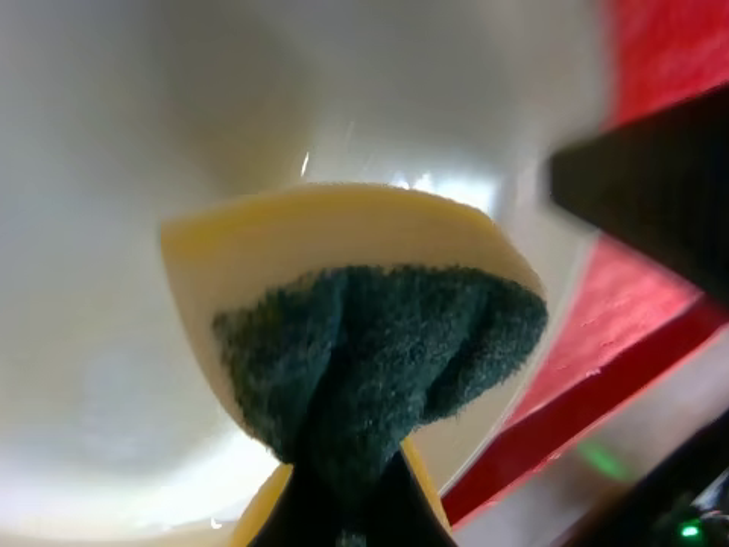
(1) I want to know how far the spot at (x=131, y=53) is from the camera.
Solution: about 8.0 cm
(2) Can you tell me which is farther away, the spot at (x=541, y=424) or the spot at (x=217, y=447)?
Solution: the spot at (x=541, y=424)
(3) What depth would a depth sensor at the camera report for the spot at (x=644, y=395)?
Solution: about 26.9 cm
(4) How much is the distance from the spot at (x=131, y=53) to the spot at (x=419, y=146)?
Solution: about 6.5 cm
